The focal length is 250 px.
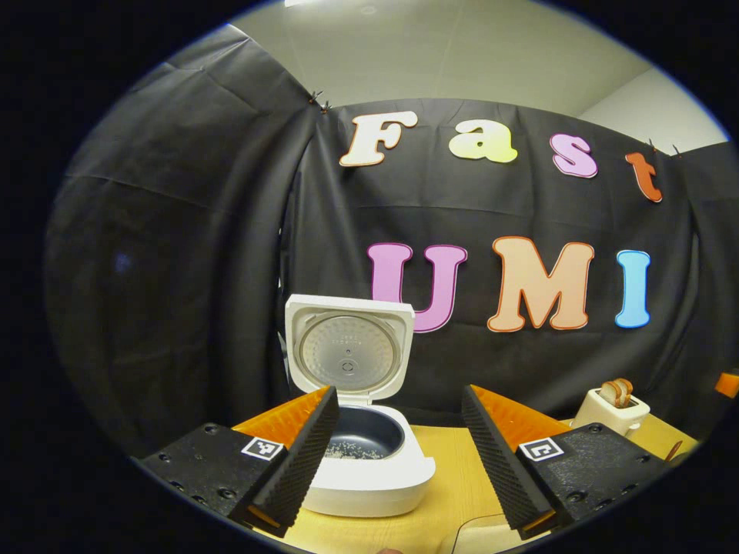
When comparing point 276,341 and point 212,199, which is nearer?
point 212,199

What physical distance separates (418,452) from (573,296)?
0.598m

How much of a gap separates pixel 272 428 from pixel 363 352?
0.360 meters

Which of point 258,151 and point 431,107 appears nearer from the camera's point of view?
point 258,151

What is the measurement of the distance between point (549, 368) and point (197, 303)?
0.958m

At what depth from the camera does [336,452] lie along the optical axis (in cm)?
39.0

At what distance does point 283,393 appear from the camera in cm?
75.6

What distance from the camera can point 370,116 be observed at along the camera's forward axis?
811 mm

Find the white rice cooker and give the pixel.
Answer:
[372,470]

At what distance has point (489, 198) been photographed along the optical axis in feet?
2.025

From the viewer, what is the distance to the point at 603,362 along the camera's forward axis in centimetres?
45.3

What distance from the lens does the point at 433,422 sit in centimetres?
66.7

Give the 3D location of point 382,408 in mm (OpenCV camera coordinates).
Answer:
(19, 313, 451)

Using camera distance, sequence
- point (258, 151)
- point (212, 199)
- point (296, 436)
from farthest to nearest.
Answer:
1. point (258, 151)
2. point (212, 199)
3. point (296, 436)

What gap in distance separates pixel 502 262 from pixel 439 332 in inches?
11.31

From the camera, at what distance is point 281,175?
2.395 ft

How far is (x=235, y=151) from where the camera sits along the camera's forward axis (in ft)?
1.638

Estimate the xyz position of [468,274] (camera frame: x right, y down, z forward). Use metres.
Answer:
(0.271, -0.009, 0.638)
